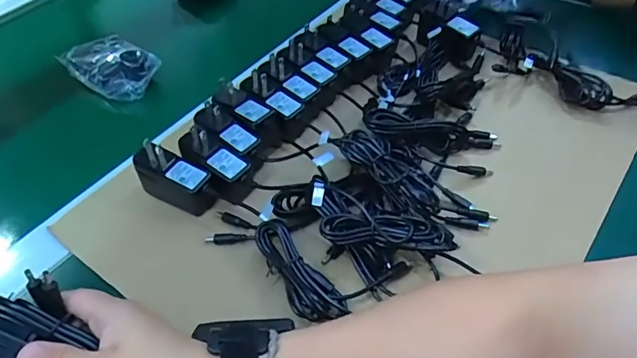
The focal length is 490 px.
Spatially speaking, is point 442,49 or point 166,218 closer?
point 166,218

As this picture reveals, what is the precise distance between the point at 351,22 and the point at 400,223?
28.0 centimetres

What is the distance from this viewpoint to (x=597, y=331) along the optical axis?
0.26 metres

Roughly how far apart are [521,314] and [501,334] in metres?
0.02

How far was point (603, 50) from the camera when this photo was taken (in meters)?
0.54

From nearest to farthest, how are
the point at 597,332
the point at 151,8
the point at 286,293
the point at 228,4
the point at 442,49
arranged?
1. the point at 597,332
2. the point at 286,293
3. the point at 442,49
4. the point at 228,4
5. the point at 151,8

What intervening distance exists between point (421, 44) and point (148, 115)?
0.34m

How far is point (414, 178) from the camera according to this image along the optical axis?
1.320 ft

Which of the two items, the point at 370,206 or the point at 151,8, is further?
the point at 151,8

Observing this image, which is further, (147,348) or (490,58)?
(490,58)

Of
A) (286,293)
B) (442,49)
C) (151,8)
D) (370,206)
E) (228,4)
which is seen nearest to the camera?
(286,293)

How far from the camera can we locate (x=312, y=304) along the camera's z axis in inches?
14.19

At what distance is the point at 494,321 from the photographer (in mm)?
280

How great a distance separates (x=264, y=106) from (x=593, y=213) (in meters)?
0.37

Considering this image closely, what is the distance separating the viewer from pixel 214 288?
39.5cm

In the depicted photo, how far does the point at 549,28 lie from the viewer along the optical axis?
55.1 cm

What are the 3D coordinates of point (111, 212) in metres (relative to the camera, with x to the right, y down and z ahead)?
(-0.187, 0.030, 0.445)

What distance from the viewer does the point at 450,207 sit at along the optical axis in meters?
0.42

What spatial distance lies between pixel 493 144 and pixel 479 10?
0.20 metres

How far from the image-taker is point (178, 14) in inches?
30.85

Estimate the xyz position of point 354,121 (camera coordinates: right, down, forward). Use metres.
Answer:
(0.038, -0.060, 0.516)

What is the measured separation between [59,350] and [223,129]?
241 millimetres

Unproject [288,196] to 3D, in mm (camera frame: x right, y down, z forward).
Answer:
(-26, 15, 425)
